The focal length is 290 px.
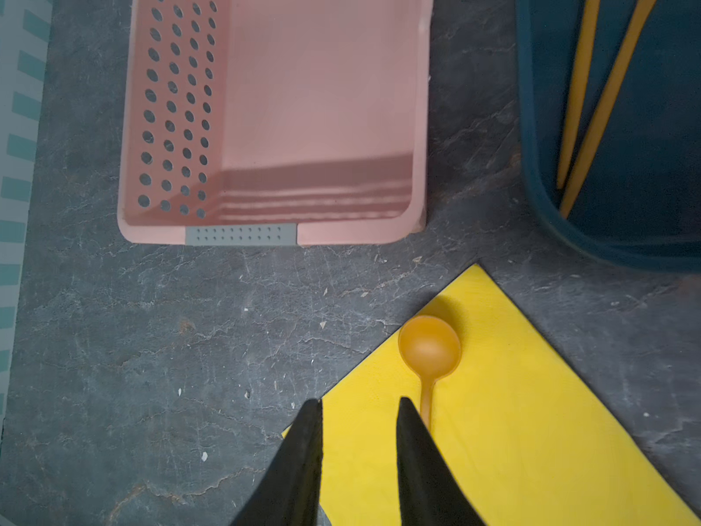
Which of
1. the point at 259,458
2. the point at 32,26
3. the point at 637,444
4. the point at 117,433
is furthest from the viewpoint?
the point at 32,26

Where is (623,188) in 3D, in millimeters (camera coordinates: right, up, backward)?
(161, 41, -166)

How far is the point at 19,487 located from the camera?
38.7 cm

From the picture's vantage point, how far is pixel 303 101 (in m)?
0.249

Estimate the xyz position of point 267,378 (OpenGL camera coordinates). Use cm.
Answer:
(-7.0, -9.2, -25.8)

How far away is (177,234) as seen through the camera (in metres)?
0.187

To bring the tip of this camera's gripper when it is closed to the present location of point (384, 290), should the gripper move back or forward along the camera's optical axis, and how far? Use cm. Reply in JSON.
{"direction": "forward", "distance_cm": 12.6}

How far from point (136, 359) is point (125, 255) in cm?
10.6

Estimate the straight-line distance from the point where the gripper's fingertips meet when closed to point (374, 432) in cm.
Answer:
14.2

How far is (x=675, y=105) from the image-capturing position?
158 mm

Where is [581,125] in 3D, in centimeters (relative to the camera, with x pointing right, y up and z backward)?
(14.3, 8.0, -17.4)

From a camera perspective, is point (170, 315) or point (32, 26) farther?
point (32, 26)

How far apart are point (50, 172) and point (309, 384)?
0.443 m

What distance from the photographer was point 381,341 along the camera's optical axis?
0.222 meters

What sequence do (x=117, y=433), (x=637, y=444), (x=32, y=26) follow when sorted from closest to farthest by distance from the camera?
(x=637, y=444)
(x=117, y=433)
(x=32, y=26)

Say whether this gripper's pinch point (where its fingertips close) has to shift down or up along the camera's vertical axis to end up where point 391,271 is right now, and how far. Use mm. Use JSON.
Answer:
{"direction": "up", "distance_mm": 41}

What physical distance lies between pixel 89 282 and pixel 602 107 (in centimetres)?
50.6

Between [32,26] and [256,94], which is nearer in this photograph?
[256,94]

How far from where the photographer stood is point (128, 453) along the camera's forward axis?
317mm

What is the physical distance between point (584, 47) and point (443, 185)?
11.0 centimetres

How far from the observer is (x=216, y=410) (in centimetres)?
27.7

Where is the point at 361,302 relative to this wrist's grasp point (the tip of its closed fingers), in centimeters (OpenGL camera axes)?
(0.7, 1.9, -13.3)

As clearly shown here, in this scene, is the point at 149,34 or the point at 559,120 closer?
the point at 559,120

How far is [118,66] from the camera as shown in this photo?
353mm

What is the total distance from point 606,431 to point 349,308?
6.77 inches

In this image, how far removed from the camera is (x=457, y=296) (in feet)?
0.658

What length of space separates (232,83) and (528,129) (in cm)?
26.5
